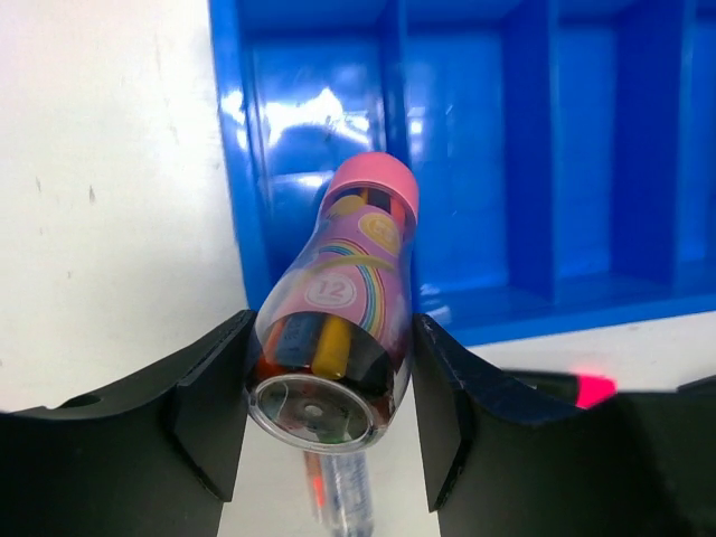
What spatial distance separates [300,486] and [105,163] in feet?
0.85

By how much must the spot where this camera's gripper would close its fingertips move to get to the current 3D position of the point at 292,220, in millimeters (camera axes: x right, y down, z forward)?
(-32, -51, 138)

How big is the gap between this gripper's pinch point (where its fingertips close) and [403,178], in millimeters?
80

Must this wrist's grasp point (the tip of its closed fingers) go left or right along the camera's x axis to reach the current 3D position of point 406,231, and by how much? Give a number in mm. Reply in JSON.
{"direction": "right", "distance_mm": 30}

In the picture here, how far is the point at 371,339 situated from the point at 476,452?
0.04 m

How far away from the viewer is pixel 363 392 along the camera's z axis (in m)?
0.10

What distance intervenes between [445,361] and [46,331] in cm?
28.5

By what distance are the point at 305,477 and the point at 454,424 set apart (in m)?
0.27

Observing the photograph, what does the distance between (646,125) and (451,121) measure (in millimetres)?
123

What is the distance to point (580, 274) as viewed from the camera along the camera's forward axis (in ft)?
1.05

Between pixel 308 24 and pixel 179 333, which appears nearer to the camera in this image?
pixel 308 24

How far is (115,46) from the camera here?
0.26 meters

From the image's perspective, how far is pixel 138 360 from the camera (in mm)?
294

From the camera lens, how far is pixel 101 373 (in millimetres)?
292

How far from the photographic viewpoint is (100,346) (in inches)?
11.36

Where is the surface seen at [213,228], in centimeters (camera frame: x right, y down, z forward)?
(-8.9, -2.9, 28.5)

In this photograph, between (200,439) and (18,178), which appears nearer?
(200,439)

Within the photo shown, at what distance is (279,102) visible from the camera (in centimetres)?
27.3

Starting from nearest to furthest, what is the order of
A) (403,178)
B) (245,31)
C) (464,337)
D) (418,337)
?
(418,337) < (403,178) < (464,337) < (245,31)

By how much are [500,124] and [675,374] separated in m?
0.25

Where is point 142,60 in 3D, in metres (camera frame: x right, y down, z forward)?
(-0.125, -0.128, 0.262)

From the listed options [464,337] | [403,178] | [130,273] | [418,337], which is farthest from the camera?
[130,273]

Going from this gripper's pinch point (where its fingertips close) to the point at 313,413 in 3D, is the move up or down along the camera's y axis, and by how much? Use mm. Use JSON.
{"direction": "down", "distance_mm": 19}

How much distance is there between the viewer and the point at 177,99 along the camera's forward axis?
0.27 m

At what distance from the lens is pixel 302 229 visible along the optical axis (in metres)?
0.29

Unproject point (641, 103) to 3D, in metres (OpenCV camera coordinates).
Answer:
(0.187, -0.108, 0.278)
